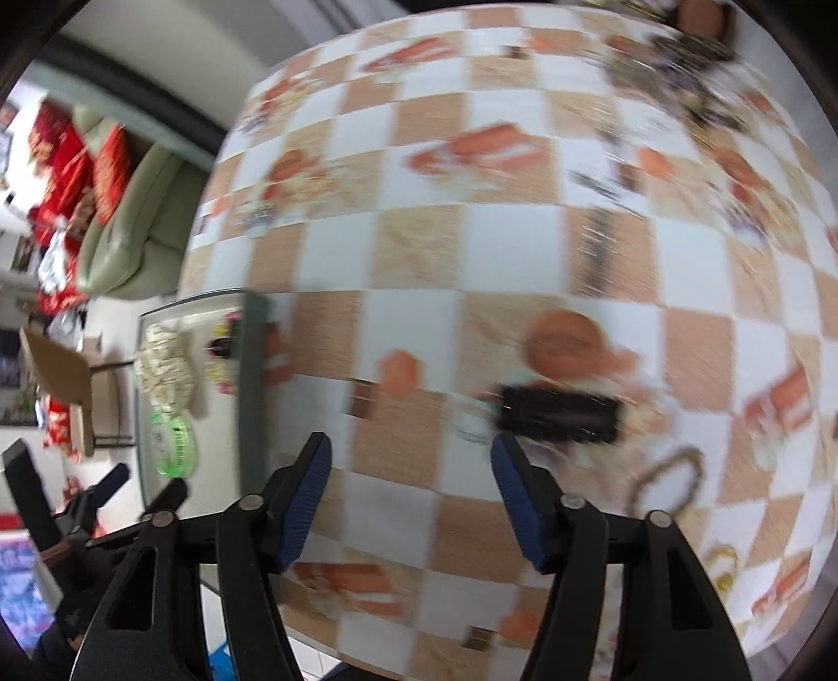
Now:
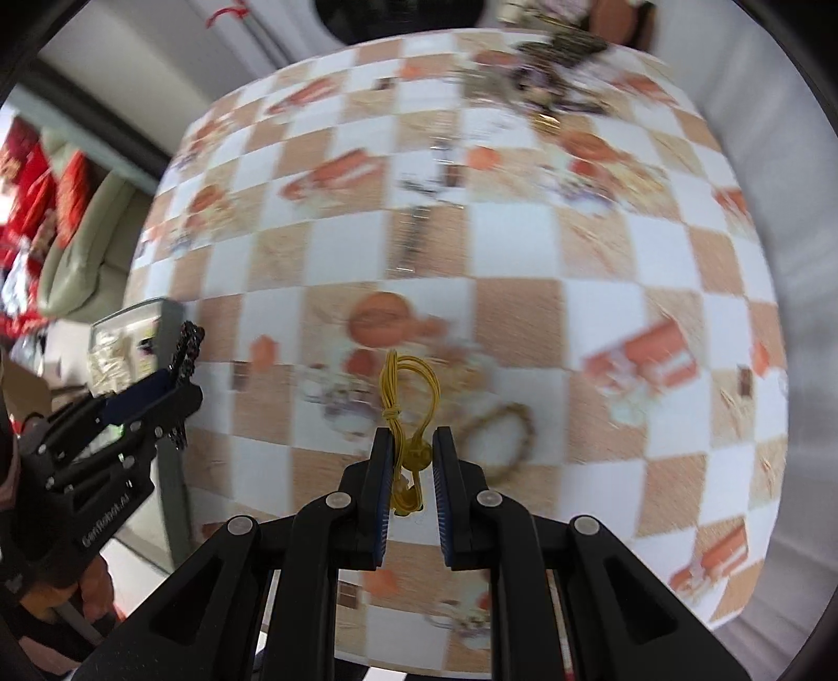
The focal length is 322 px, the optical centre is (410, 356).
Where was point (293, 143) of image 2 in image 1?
[410, 106]
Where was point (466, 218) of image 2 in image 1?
[651, 233]
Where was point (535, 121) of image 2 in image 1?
[688, 128]
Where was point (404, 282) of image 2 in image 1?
[593, 302]
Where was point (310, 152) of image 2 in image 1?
[438, 118]
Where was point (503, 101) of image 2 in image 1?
[653, 98]
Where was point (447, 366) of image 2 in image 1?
[635, 407]
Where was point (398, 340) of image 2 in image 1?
[588, 374]
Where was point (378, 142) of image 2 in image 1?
[531, 119]
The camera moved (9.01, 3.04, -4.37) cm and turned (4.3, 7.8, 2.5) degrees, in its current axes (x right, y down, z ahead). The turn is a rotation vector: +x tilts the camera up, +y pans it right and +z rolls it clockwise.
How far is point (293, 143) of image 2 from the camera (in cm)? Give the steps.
Same point in image 1: (410, 106)
Lens distortion: too large to triangulate
Depth ≈ 29.0 cm
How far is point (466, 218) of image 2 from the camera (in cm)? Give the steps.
Same point in image 1: (651, 233)
Lens distortion: too large to triangulate
Depth ≈ 22.7 cm
